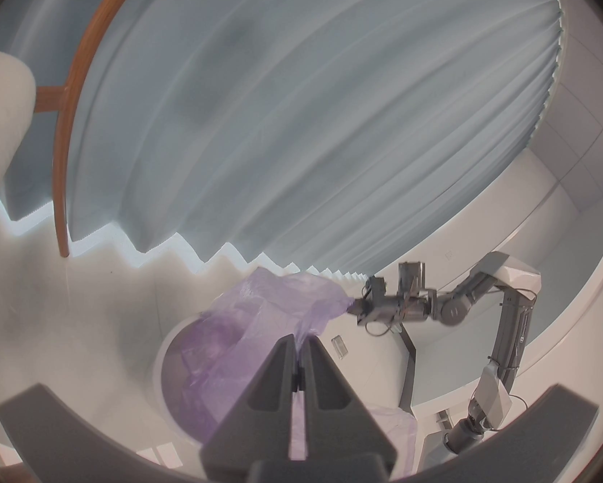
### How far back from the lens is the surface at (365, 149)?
roughly 0.552 m

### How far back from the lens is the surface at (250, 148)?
roughly 0.417 m

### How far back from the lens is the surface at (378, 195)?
roughly 0.767 m

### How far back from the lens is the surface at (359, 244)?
roughly 1.151 m

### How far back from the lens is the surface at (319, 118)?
roughly 0.399 m

